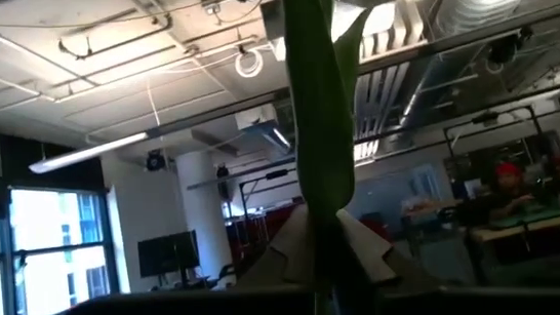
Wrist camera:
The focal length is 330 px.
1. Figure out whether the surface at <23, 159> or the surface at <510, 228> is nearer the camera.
surface at <510, 228>
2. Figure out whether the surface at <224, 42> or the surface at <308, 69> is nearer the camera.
surface at <308, 69>
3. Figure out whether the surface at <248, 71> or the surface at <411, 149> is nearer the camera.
surface at <248, 71>
